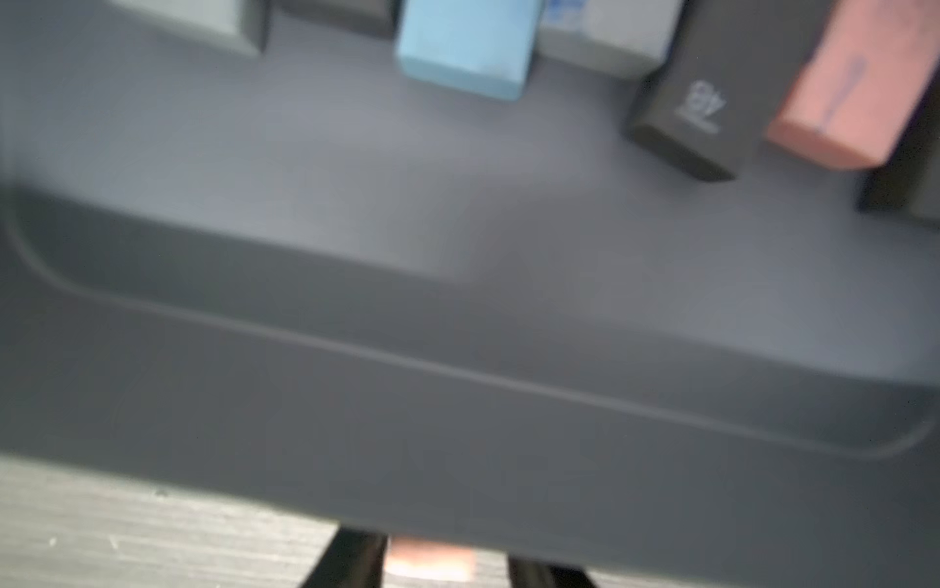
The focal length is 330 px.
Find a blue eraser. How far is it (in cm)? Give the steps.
Position in the image: (465, 41)
Endpoints: (400, 22), (532, 52)
Apparent size = sqrt((532 - 400)^2 + (52 - 22)^2) = 135 px
Actual size ≈ 2.6 cm
Distance from the camera = focal length * actual size / apparent size = 330 * 2.6 / 135 = 6.4 cm
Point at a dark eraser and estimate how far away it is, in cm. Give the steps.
Position in the image: (706, 107)
Endpoints: (673, 41), (784, 100)
Apparent size = sqrt((784 - 673)^2 + (100 - 41)^2) = 126 px
Actual size ≈ 2.5 cm
Distance from the camera = focal length * actual size / apparent size = 330 * 2.5 / 126 = 6.5 cm
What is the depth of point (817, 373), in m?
0.090
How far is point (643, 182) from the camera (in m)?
0.079
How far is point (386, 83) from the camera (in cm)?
7.4
